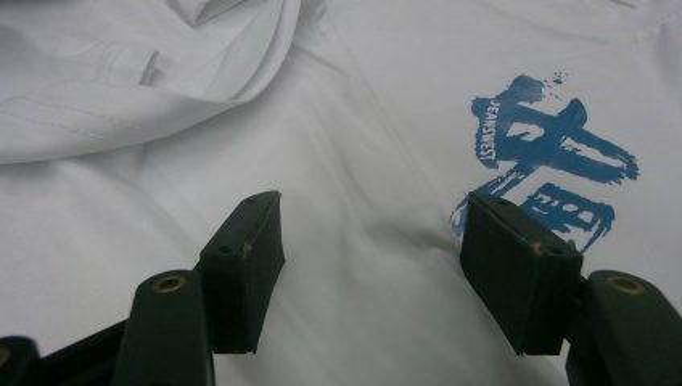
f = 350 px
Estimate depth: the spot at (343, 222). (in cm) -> 14.4 centimetres.
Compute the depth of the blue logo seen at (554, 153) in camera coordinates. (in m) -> 0.155 metres.
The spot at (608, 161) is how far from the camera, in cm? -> 15.2 centimetres.
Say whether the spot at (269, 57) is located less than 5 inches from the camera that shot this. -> No.
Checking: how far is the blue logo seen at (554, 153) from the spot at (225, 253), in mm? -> 148 millimetres.
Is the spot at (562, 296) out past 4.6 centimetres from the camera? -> Yes.
